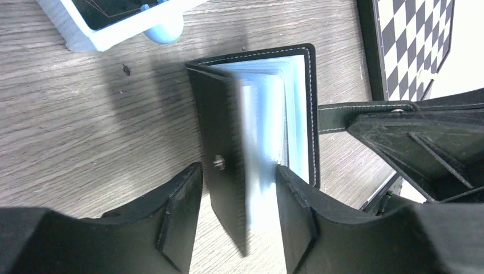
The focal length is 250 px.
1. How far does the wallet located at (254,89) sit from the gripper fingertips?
About 0.052 m straight-line.
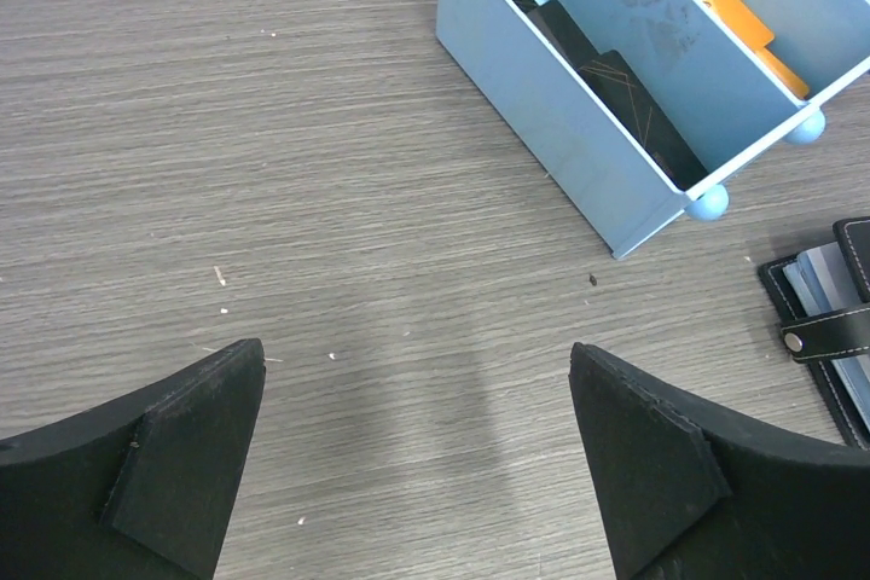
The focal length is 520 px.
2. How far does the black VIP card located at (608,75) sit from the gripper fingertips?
About 0.204 m straight-line.
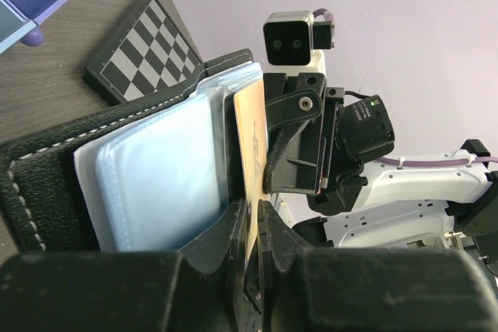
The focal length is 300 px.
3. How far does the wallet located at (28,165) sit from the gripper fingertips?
About 0.099 m straight-line.
